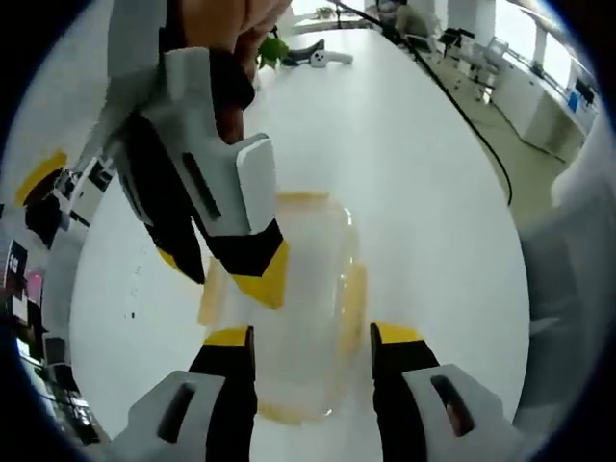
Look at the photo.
Could you figure out which of the point at 280,251 and the point at 171,297 is farther away? the point at 171,297
i need the depth for the point at 321,132
Report lengths in cm. No need to be exact. 31 cm
Can you tell how far the point at 184,363 is from the camera? Report lengths in cm. No need to be exact. 18 cm
The point at 455,320 or the point at 393,164, which one's closer? the point at 455,320
